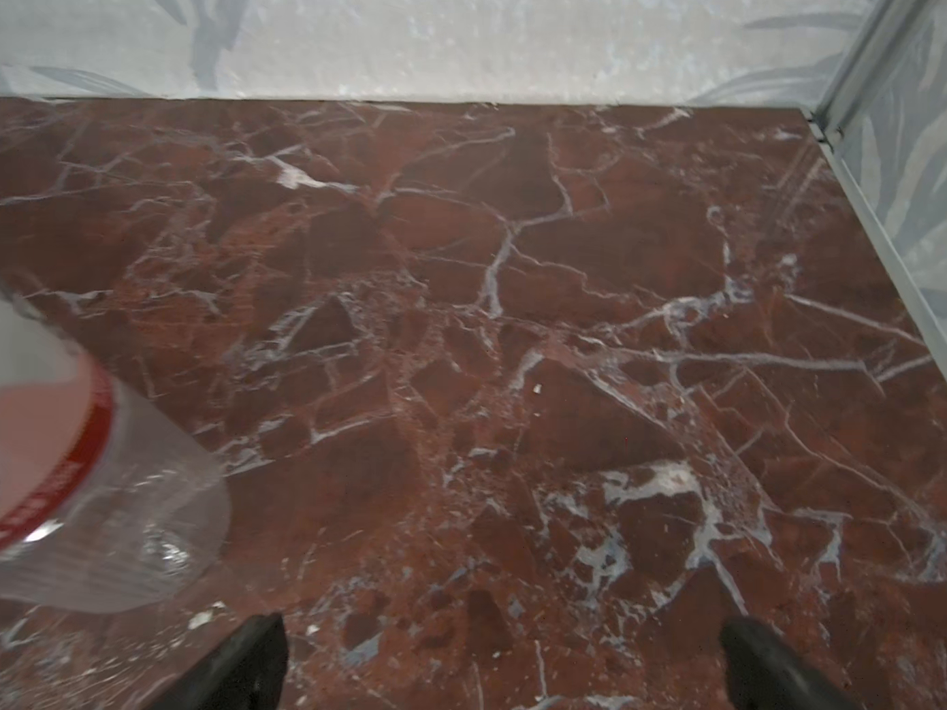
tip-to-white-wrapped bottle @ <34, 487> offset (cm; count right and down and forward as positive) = [-13, +0, +4]
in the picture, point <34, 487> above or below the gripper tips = above
